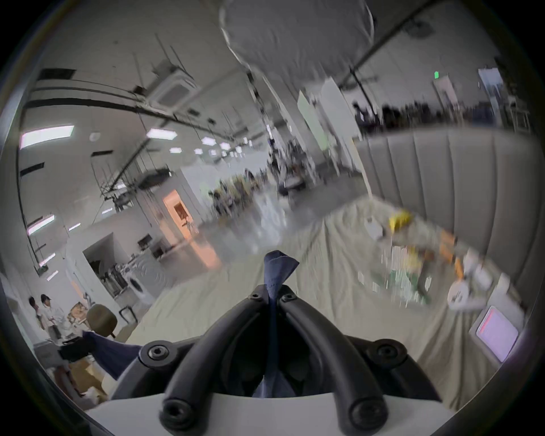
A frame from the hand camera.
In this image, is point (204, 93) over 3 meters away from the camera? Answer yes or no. yes
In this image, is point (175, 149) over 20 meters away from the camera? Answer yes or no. no
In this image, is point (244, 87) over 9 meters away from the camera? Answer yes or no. no
